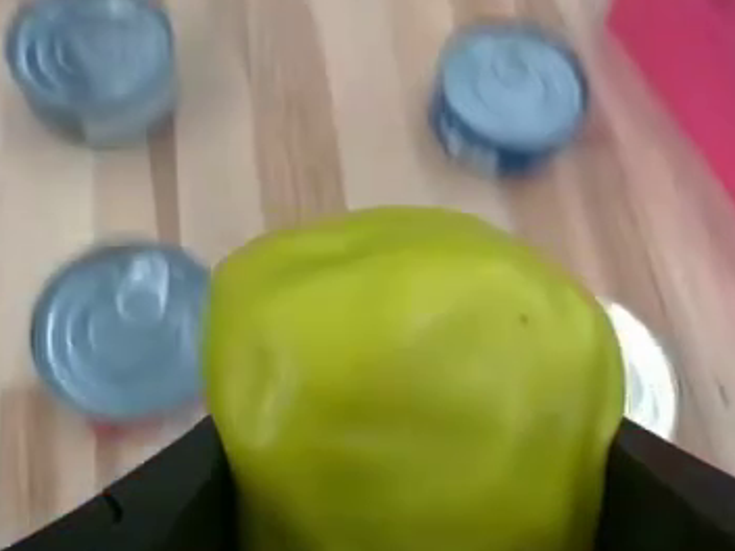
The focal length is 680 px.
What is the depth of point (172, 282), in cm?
30.8
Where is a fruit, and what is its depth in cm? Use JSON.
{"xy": [408, 443], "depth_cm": 8.0}
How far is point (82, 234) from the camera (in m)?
0.343
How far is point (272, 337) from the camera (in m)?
0.084
